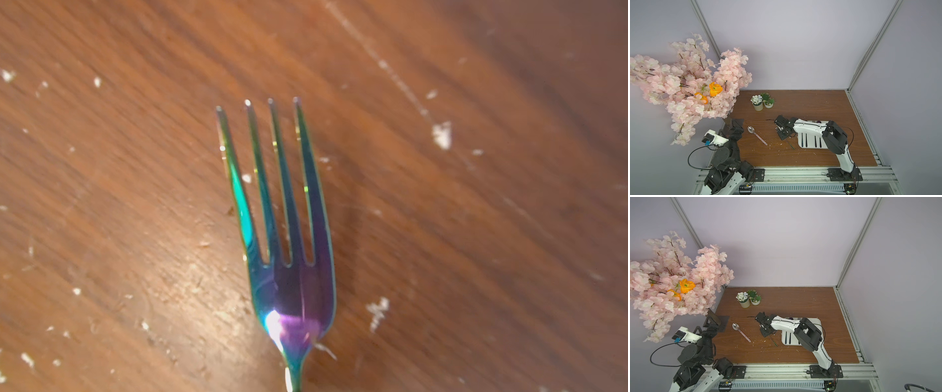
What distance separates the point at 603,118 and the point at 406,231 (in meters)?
0.055

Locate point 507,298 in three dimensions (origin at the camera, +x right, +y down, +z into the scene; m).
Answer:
(0.055, 0.028, 0.101)

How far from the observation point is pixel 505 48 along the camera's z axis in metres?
0.097

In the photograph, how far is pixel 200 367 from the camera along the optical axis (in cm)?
10.5

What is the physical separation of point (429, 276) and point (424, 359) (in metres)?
0.024

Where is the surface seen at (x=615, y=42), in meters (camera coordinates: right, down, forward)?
(0.073, -0.035, 0.096)

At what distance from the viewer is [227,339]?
0.104m

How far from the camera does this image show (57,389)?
0.107 m

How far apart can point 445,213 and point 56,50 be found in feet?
0.406

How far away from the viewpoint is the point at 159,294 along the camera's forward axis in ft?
0.340

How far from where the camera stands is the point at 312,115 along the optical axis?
0.099 m

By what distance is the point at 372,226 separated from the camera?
10.0 centimetres

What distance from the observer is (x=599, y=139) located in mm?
98

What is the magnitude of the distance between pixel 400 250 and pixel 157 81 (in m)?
0.085

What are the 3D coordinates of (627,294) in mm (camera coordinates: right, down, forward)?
(85, 26, 100)

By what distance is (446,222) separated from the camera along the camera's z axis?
0.328 feet

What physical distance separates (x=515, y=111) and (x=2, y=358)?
0.604 feet

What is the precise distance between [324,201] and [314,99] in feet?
0.087
